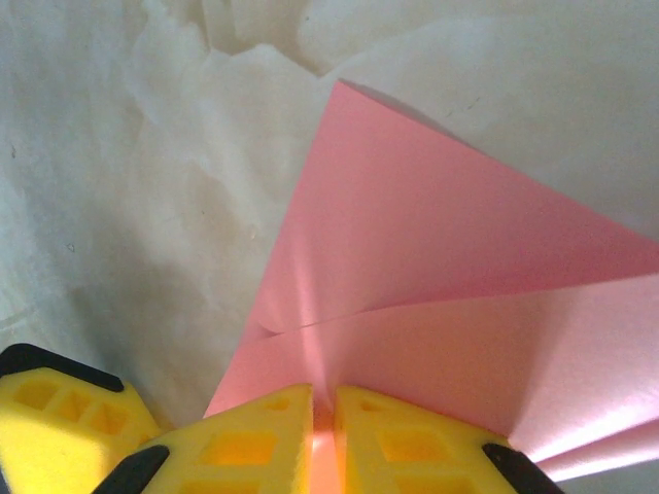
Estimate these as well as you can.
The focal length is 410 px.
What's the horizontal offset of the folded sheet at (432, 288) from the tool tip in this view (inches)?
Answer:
0.7 inches right
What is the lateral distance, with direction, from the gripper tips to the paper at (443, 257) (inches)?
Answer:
0.8 inches right
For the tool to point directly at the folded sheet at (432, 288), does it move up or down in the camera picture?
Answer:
up
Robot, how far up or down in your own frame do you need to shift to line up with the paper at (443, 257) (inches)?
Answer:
1.6 inches up
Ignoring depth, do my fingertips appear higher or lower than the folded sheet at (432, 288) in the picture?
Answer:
lower
